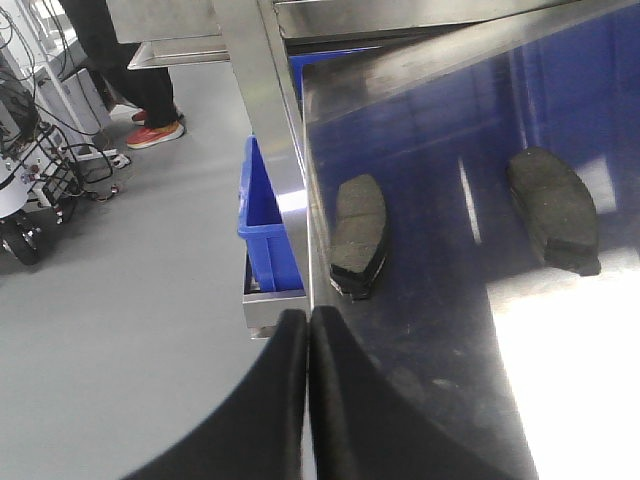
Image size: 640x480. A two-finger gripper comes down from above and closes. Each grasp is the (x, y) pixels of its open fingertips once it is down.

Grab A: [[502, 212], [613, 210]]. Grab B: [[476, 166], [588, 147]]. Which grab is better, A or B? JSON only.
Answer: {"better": "A", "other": "slips"}

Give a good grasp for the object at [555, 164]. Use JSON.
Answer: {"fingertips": [[502, 208], [606, 195]]}

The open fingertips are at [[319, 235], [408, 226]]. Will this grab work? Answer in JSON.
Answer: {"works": true}

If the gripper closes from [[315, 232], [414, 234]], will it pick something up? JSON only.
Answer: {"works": true}

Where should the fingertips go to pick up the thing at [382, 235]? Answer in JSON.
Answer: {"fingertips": [[320, 233], [405, 226]]}

